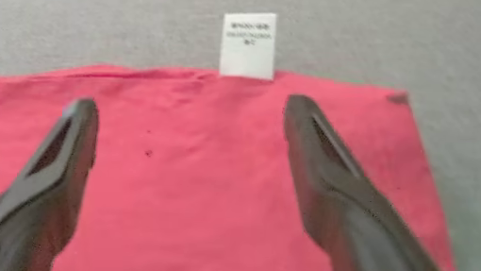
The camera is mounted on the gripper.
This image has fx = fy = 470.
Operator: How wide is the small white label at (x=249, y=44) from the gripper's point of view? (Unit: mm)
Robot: 26
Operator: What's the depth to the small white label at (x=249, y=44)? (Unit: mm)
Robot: 226
